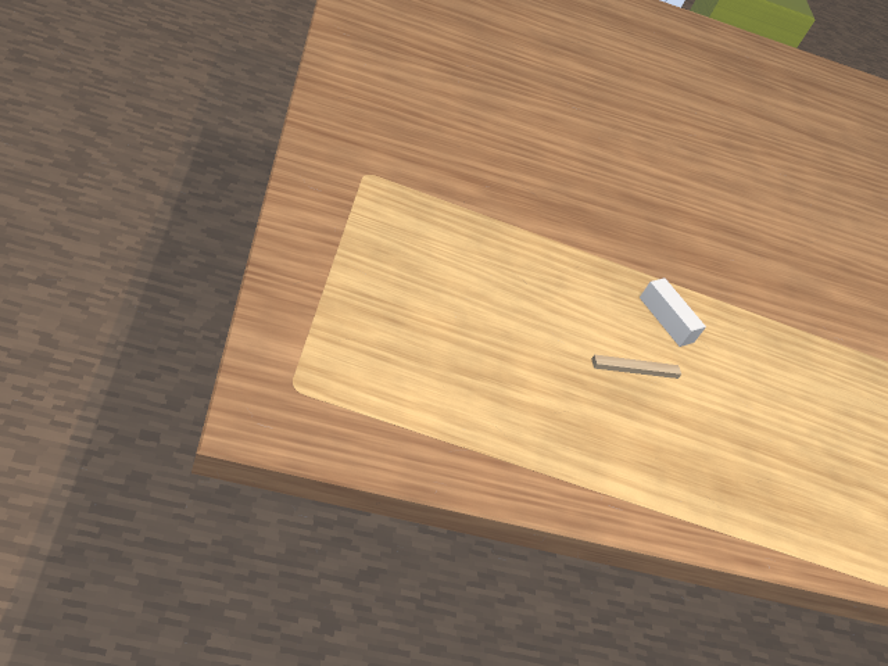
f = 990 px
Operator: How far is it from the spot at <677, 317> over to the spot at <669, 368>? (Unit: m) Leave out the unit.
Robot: 0.059
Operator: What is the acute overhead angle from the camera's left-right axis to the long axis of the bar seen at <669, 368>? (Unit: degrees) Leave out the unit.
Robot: 8
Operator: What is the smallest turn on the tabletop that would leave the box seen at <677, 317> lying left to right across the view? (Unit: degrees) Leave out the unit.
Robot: 59
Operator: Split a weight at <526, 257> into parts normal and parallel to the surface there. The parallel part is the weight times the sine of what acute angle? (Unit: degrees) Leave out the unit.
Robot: 0
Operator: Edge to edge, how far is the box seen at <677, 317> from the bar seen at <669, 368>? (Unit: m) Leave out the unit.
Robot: 0.033
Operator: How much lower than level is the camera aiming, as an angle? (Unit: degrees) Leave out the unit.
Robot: 44
